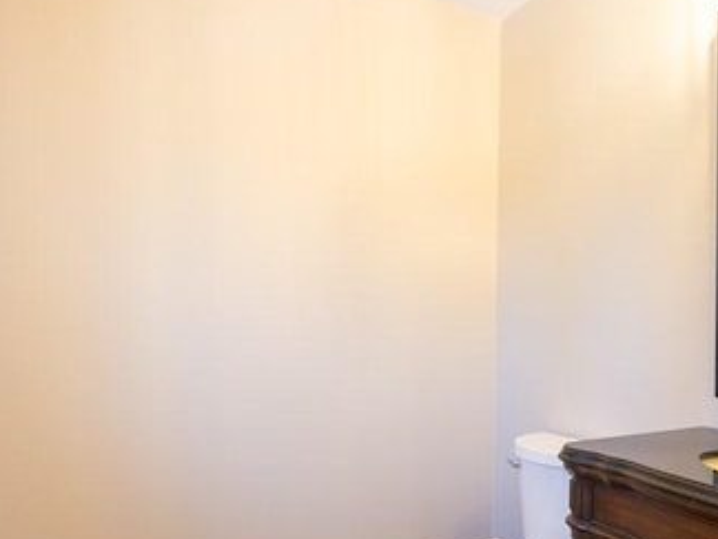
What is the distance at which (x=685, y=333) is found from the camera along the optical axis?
65.5 inches

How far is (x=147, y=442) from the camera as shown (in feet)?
7.05

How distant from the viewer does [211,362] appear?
224 cm

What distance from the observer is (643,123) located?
74.5 inches

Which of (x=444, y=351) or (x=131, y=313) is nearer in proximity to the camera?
(x=131, y=313)

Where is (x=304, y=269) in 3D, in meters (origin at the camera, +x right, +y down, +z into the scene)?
(-0.18, 0.01, 2.39)

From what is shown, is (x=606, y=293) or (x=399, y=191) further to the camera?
(x=399, y=191)

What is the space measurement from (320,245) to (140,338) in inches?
27.2

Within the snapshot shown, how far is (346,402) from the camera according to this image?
2.41 meters

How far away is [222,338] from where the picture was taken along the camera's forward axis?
2264 mm

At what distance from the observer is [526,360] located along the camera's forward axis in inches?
95.4

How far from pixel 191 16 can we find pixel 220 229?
0.71 metres

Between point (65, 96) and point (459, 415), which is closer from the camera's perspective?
point (65, 96)

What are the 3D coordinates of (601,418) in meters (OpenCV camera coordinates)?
(0.86, 0.53, 1.98)

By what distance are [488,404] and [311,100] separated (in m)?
1.44

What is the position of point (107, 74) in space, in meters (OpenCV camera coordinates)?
(-0.75, -0.59, 2.21)

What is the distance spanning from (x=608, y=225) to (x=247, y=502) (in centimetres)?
163

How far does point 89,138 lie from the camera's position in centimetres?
217

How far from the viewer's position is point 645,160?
73.6 inches

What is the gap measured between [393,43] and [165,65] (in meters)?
0.87

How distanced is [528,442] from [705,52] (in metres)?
1.37
